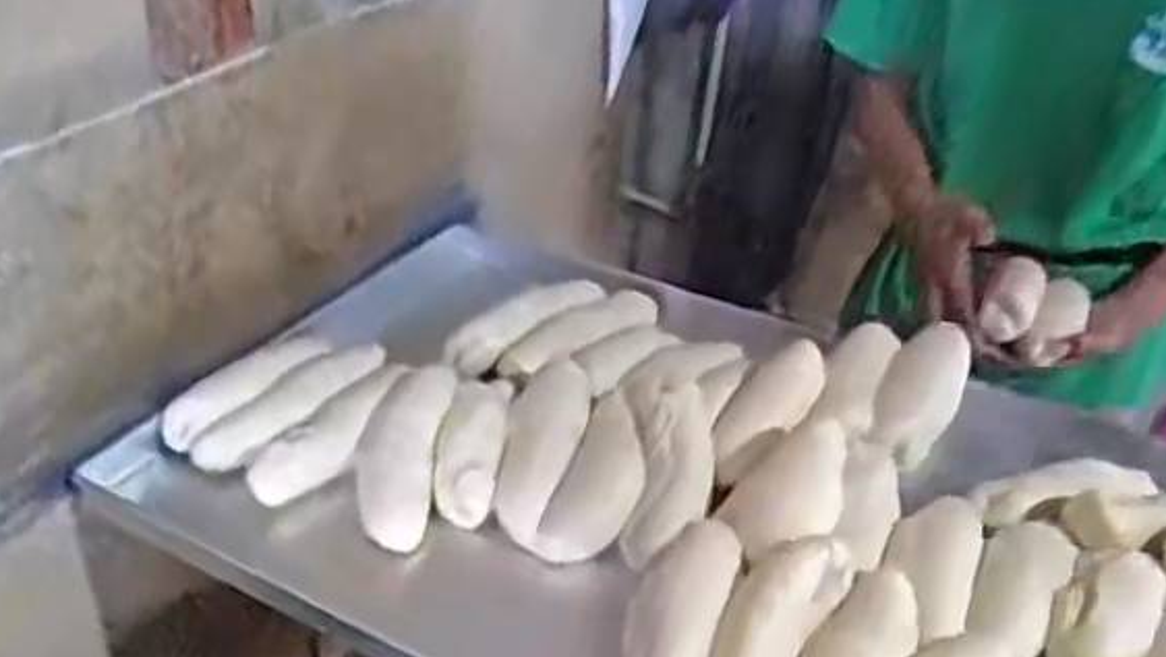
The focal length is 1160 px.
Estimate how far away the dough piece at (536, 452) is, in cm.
78.7
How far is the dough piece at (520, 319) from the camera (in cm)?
88.2
